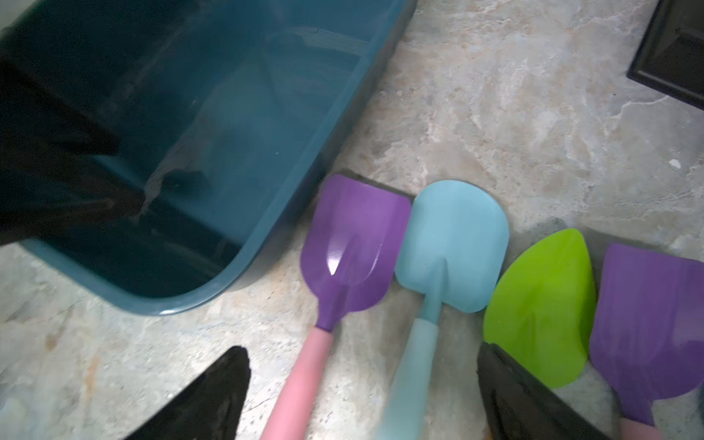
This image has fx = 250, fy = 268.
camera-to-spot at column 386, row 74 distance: 23.5 cm
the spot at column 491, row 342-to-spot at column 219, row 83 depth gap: 7.3 cm
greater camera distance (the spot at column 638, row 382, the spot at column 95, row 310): The spot at column 95, row 310
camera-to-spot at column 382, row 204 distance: 17.9 cm
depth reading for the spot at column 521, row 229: 19.1 cm
